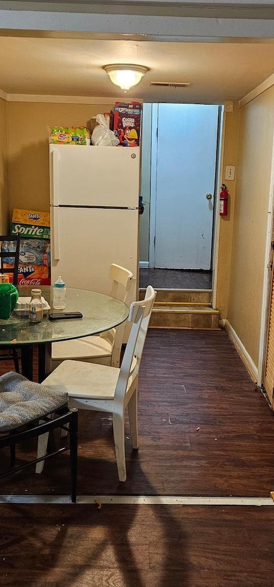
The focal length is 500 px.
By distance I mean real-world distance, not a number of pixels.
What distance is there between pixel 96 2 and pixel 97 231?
2.28 m

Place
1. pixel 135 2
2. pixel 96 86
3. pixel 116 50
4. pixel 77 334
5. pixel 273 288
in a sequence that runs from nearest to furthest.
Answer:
pixel 135 2
pixel 77 334
pixel 116 50
pixel 273 288
pixel 96 86

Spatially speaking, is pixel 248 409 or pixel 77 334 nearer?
pixel 77 334

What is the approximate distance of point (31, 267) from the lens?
4513 mm

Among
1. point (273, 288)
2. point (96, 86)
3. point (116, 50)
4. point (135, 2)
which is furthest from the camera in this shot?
point (96, 86)

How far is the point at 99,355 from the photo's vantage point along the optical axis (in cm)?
277

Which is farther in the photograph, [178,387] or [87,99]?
[87,99]

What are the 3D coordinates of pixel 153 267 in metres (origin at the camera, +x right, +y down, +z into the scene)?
(0.21, -0.33, 6.25)

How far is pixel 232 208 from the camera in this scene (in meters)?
4.65

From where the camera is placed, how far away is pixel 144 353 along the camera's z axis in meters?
4.13

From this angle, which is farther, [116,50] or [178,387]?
[178,387]

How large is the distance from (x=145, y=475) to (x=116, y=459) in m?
0.17

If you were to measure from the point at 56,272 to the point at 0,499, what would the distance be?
2.11 meters

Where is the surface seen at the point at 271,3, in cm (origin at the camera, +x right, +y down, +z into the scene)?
(48, -105, 176)

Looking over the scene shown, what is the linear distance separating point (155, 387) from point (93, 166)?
1.76 meters

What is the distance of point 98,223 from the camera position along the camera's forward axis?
13.1 ft

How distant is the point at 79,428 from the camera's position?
2894 mm

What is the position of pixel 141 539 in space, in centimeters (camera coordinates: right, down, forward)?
(2, 97, 199)

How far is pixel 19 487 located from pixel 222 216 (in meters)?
3.20

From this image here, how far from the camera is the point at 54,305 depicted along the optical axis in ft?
8.44

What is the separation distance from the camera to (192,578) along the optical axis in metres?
1.80

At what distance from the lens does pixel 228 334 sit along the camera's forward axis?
4.71m

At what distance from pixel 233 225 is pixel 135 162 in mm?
1279
